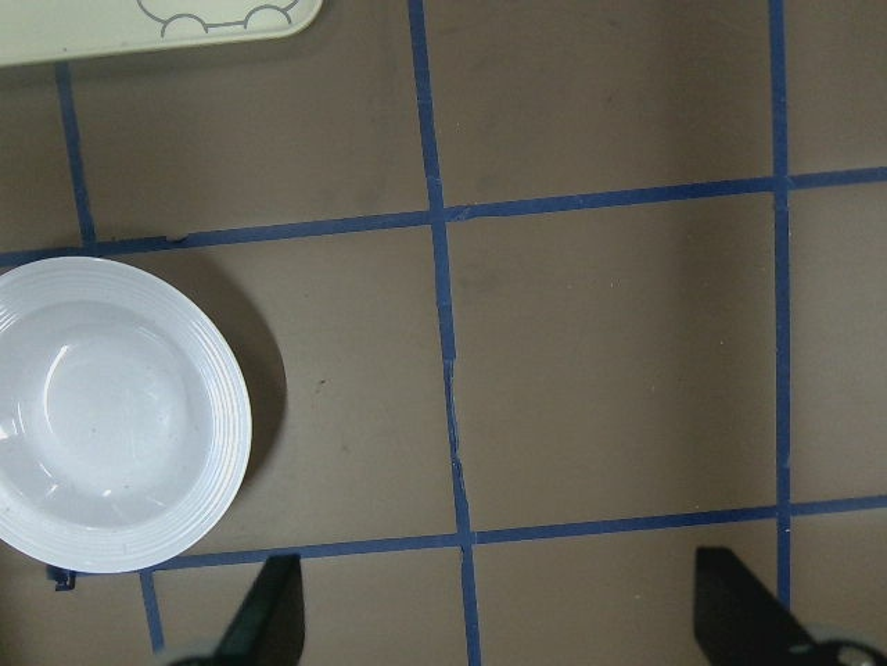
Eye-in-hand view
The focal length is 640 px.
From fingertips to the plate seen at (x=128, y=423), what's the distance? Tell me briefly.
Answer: Close to 392 millimeters.
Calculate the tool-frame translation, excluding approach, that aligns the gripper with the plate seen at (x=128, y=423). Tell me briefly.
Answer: It's 244 millimeters left and 36 millimeters down.
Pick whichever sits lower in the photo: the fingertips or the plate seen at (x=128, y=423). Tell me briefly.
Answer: The fingertips are lower in the photo.
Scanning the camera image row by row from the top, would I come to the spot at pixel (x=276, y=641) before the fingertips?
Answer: No.
